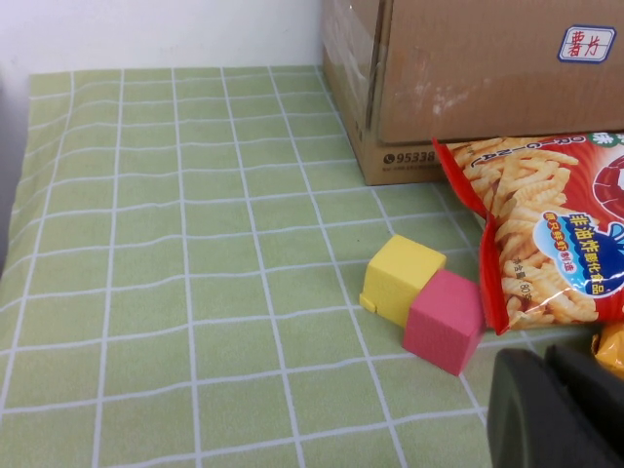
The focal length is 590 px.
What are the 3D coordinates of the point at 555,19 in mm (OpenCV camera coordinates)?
(161, -146, 388)

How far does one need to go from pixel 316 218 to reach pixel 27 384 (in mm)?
219

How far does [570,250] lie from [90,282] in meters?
0.290

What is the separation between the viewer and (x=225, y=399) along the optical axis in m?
0.318

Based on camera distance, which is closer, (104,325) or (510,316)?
(510,316)

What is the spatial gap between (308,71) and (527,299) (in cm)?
39.7

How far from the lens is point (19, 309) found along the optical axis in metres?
0.360

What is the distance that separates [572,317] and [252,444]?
18.3cm

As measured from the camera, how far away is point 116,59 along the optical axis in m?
0.607

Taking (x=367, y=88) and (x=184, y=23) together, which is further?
(x=184, y=23)

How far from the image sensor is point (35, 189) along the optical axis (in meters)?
0.463

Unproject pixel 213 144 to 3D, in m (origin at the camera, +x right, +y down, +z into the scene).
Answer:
(-0.083, -0.085, 0.512)

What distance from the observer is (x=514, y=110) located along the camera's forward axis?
17.00 inches

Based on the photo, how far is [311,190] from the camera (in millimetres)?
466

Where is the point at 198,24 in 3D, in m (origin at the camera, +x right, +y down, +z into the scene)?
(-0.111, -0.219, 0.597)

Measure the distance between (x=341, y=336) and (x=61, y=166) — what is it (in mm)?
278

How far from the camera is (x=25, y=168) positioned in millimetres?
500

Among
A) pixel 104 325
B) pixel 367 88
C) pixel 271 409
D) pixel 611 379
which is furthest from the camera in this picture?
pixel 367 88

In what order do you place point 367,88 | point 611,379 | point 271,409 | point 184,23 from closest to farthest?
point 611,379 < point 271,409 < point 367,88 < point 184,23

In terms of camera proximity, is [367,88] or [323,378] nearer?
[323,378]

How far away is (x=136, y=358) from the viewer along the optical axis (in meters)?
0.336

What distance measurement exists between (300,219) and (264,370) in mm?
139

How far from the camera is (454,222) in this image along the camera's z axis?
442 mm
